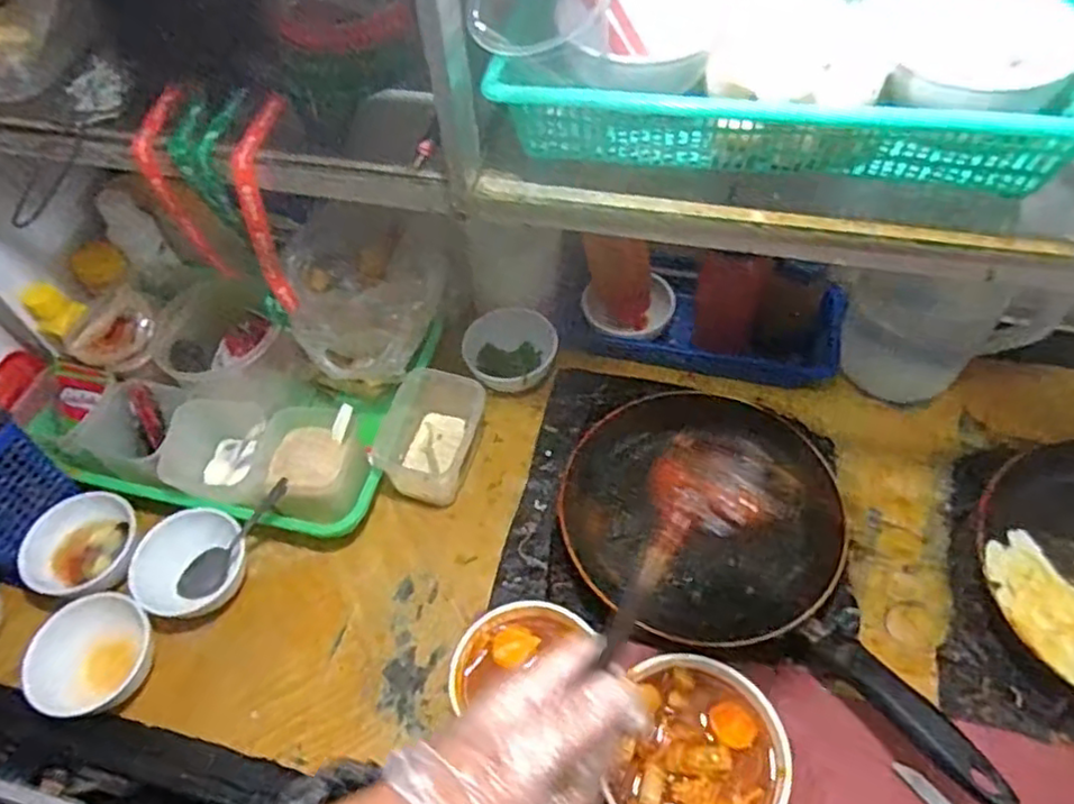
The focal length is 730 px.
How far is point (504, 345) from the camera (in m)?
0.715
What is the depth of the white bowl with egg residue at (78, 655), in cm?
58.6
